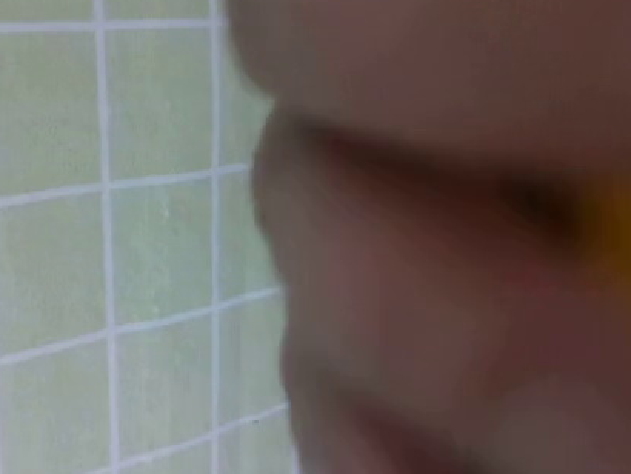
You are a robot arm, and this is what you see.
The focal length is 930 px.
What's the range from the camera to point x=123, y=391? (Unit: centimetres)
43.0 centimetres
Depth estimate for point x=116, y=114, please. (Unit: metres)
0.396 metres
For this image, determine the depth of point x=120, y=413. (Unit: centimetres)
43.1 centimetres
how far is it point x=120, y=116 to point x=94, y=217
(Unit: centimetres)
4.5 centimetres
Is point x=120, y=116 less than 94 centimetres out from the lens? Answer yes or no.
yes
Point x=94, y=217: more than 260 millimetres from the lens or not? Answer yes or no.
yes
